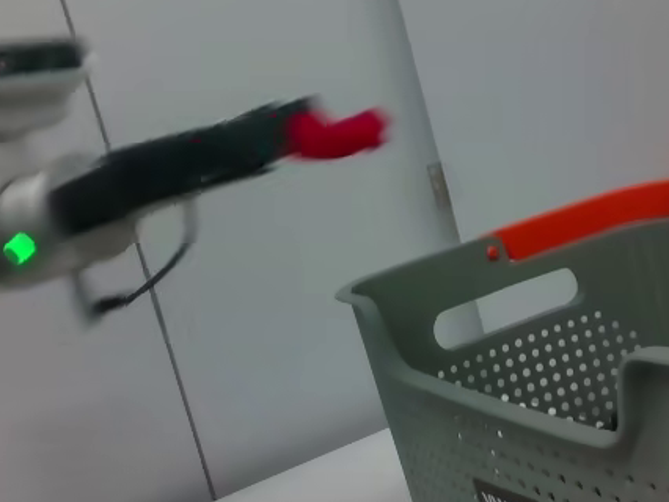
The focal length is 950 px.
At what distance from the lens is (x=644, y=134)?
2.243 ft

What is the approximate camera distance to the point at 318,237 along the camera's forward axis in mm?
905

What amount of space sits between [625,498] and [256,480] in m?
0.58

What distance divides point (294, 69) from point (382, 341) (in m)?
0.44

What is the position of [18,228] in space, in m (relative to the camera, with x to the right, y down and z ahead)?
(-0.175, -0.013, 0.524)

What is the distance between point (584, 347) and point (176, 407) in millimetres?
388

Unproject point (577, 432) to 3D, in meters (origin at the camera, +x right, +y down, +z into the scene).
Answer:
(0.091, 0.068, 0.365)

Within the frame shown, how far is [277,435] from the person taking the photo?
0.90 m

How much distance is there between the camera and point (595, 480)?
0.37 m

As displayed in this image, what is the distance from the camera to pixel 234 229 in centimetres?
87.7

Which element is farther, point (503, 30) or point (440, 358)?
point (503, 30)

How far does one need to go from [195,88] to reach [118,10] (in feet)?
0.31

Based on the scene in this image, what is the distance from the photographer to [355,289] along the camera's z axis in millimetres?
577

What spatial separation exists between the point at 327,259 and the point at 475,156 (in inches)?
6.70

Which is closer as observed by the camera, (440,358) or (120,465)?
(440,358)

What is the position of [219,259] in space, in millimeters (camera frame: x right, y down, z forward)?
(-106, 8, 873)

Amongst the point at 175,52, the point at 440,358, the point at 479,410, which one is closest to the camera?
the point at 479,410

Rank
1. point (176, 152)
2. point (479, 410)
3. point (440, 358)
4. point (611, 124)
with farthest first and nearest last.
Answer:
point (611, 124), point (440, 358), point (176, 152), point (479, 410)

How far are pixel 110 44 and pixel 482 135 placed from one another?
0.34 m

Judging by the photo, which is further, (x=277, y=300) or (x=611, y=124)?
(x=277, y=300)

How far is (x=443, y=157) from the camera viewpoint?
3.004 ft

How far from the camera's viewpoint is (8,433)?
81.6 centimetres

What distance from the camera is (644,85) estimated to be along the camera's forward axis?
26.39 inches
